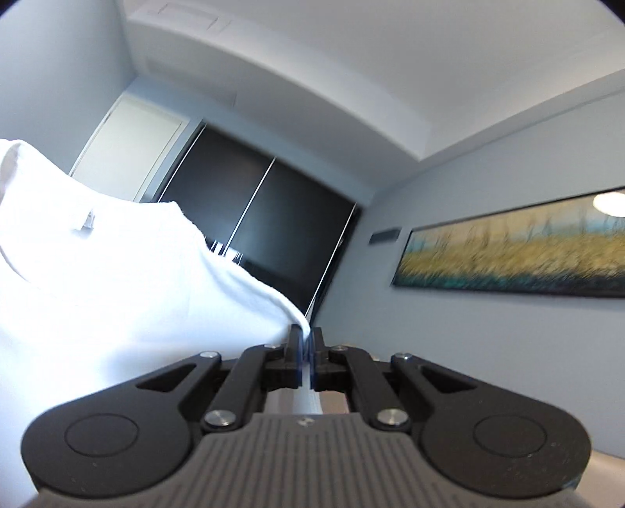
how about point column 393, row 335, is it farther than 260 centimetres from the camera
no
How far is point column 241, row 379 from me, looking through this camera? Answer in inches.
It's 2.9 inches away.
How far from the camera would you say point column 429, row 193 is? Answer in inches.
I'd estimate 73.1 inches.
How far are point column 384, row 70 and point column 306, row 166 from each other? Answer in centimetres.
roughly 116.3 centimetres
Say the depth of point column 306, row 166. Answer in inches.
Somewhere near 102.5 inches.
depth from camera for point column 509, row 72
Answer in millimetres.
It's about 1160 millimetres away.
